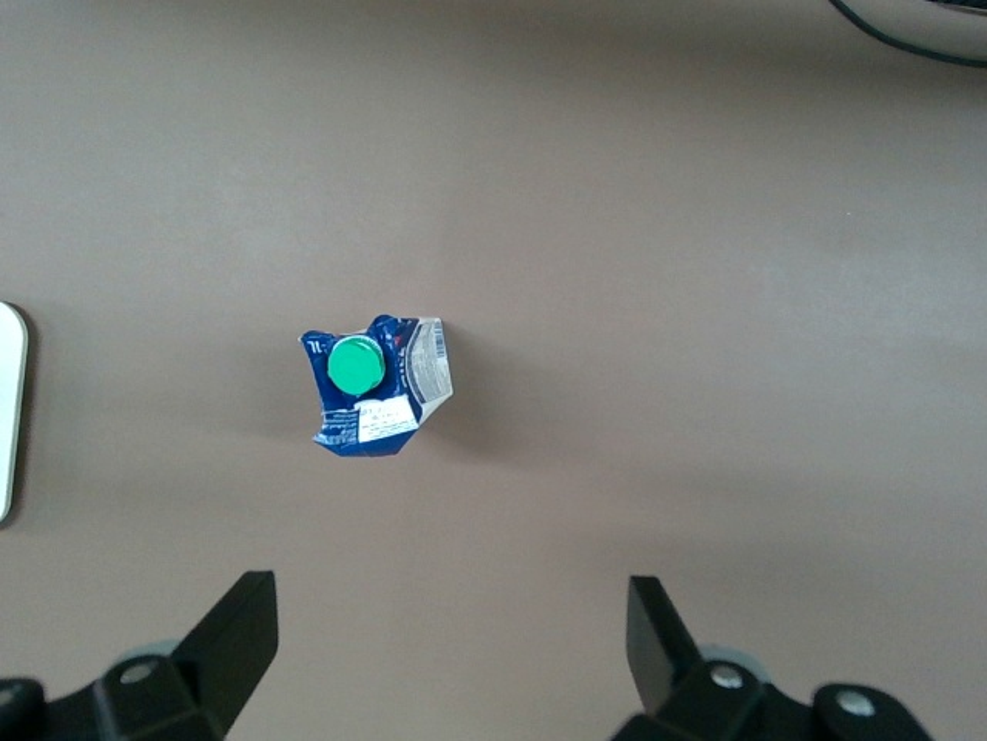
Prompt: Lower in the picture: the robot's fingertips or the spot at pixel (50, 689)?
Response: The spot at pixel (50, 689)

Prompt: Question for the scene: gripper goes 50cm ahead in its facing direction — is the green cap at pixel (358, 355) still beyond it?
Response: Nope

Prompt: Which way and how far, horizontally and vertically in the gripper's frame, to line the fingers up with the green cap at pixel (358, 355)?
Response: 6.7cm left, then 4.8cm up

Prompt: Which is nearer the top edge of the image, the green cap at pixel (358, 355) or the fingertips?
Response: The green cap at pixel (358, 355)

